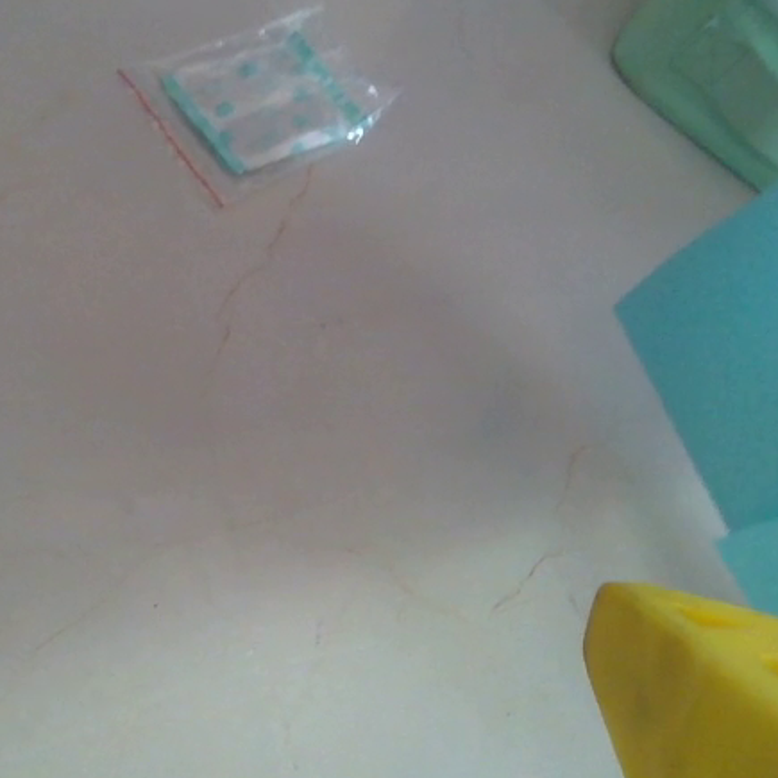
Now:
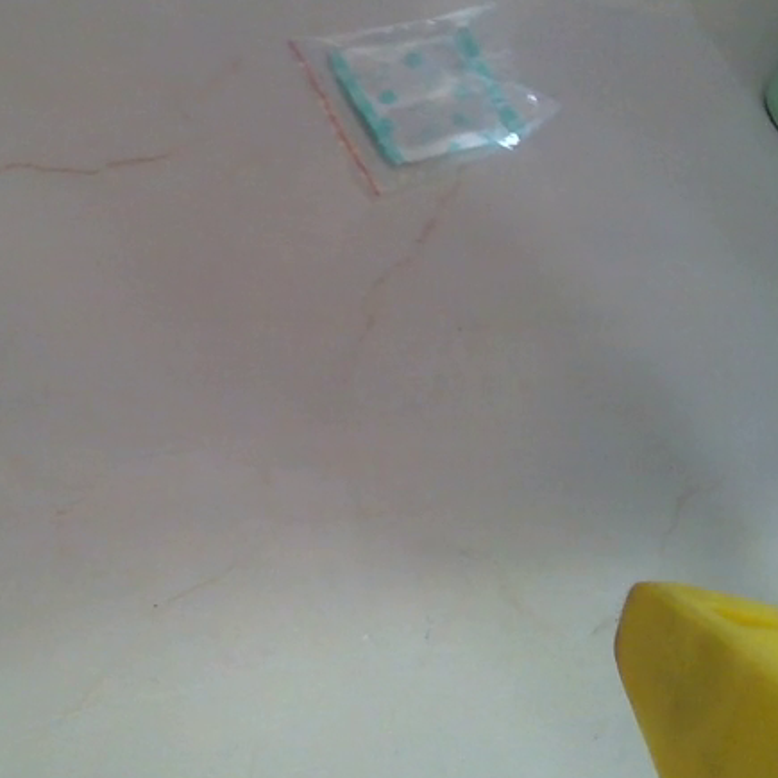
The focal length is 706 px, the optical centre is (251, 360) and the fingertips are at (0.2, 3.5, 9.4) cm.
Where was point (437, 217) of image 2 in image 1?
[286, 219]
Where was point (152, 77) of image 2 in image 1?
out of view
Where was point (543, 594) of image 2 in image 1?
[438, 579]
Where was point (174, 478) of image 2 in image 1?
[27, 523]
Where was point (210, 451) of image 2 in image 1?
[64, 490]
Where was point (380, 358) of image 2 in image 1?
[240, 368]
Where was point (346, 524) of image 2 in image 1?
[219, 540]
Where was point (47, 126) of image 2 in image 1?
out of view
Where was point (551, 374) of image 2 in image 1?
[422, 357]
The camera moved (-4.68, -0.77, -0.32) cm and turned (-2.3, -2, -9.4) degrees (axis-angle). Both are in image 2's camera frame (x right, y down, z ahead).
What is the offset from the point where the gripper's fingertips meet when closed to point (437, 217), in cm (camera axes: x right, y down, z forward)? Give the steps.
Same point in image 1: (286, 219)
Lens distortion: small
Without the rotation = (286, 219) rotated by (2.3, 2, 9.4) degrees = (336, 199)
Disparity in x = 336 - 437 = -101 px
Pixels from centre = 336 - 251 = 85 px
Depth = (focal length × move right - pixels from centre × move ahead) / disparity = (706 × (-4.68) - 85 × (-0.32)) / (-101) = (-3304.08 - (-27.2)) / (-101) = -3276.88 / (-101) = 32.4 cm
Right of the camera = (x - centre x) × depth / focal length = (437 - 251) × 32.4 / 706 = 8.5 cm
Down from the camera = (y - centre y) × depth / focal length = (217 - 360) × 32.4 / 706 = -6.6 cm
Offset = (right, down, depth) - fingertips = (8.5, -6.6, 32.4) - (0.2, 3.5, 9.4) = (8.3, -10.1, 23.0) cm
Would closing now pinch that exact spot? no
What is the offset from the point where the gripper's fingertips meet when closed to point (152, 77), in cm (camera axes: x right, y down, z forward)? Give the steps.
Same point in image 1: out of view, so can't triangulate
Depth by eye ≈ 30.1 cm
Right of the camera = (x - centre x) × depth / focal length = (152 - 251) × 30.1 / 706 = -4.2 cm
Down from the camera = (y - centre y) × depth / focal length = (77 - 360) × 30.1 / 706 = -12.1 cm
Offset = (right, down, depth) - fingertips = (-4.2, -12.1, 30.1) - (0.2, 3.5, 9.4) = (-4.4, -15.6, 20.7) cm
Would closing now pinch that exact spot? no
